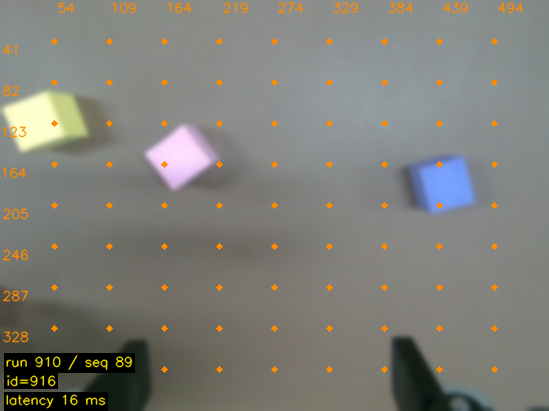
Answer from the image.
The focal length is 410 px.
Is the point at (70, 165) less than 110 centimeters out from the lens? yes
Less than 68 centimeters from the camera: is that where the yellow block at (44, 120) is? yes
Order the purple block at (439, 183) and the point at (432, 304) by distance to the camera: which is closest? the purple block at (439, 183)
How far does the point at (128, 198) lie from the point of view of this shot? 60.4 centimeters
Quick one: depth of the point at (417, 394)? 11.5 centimeters
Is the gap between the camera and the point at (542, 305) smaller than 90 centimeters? yes
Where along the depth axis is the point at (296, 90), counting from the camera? 55.9 centimeters
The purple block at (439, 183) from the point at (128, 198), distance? 43.0 centimeters
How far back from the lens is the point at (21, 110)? 53.0 centimeters
